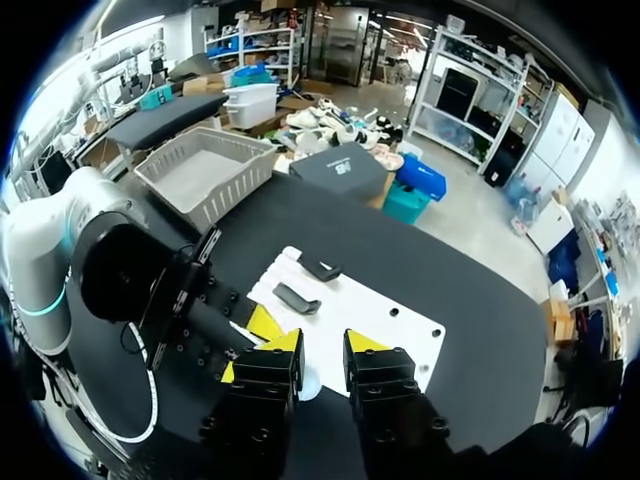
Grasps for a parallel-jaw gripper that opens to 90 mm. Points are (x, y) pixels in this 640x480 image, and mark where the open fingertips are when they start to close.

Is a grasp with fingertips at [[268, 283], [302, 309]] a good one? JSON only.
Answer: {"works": false, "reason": "finger_hits_object"}

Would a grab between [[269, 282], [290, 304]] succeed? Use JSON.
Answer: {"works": false, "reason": "finger_hits_object"}

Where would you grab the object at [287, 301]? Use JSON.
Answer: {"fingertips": [[288, 316], [303, 291]]}

